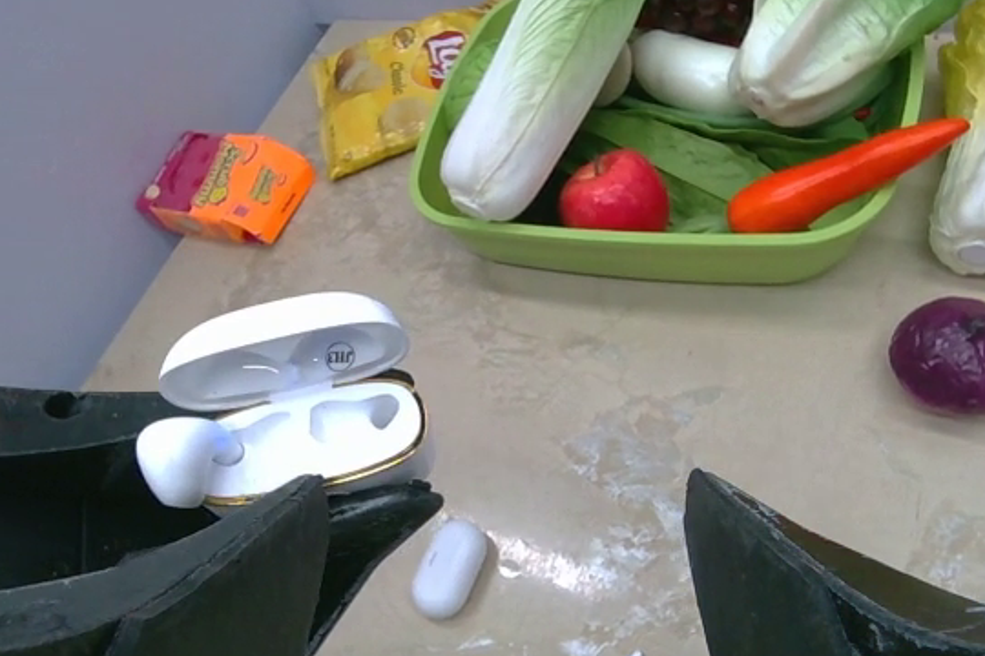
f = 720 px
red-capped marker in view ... No
the purple onion at (964, 354) horizontal side vs hand ... Right
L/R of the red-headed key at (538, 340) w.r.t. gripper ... No red-headed key in this image
